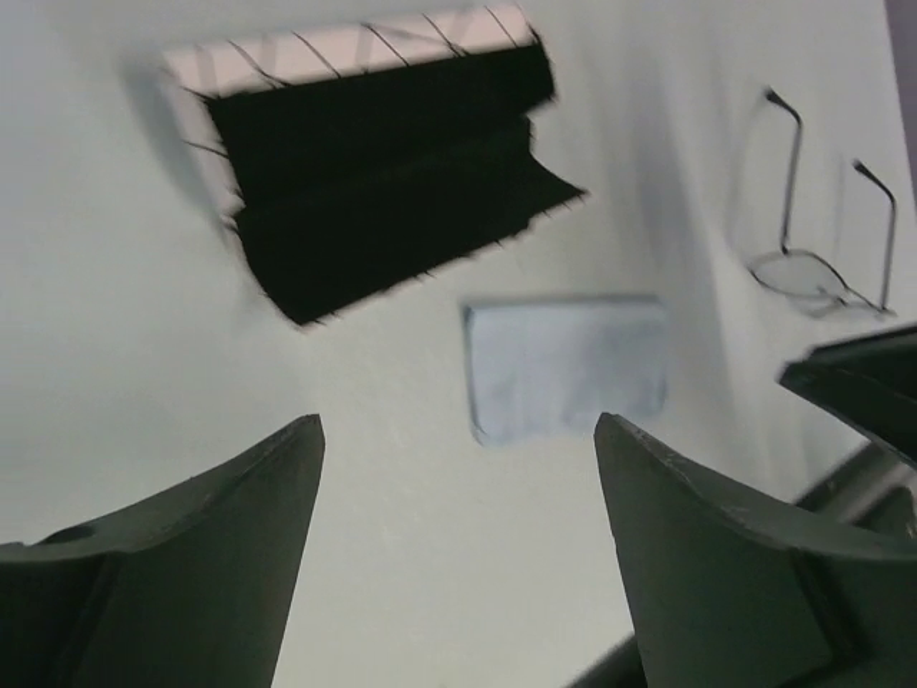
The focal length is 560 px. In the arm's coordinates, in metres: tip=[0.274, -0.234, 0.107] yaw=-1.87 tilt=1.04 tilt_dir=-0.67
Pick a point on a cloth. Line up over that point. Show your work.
Cloth: at (552, 364)
Spot straight below the gripper: (330, 403)
Offset right in the picture ≈ 0.119 m
Offset up in the picture ≈ 0.017 m
Picture right, in the arm's axes = (cos(yaw), sin(yaw)) = (cos(-1.87), sin(-1.87)) = (-0.295, -0.956)
Picture up, in the arm's axes = (-sin(yaw), cos(yaw)) = (0.956, -0.295)
Move = offset right × picture right + offset up × picture up = 0.119 × (-0.295, -0.956) + 0.017 × (0.956, -0.295) = (-0.019, -0.119) m
Target = tip + move = (0.274, -0.234) + (-0.019, -0.119) = (0.255, -0.353) m
Distance to move = √((-0.019)² + (-0.119)²) = 0.121 m
Lined up to begin with (within 0.02 m)? 0.121 ≥ 0.02, so no
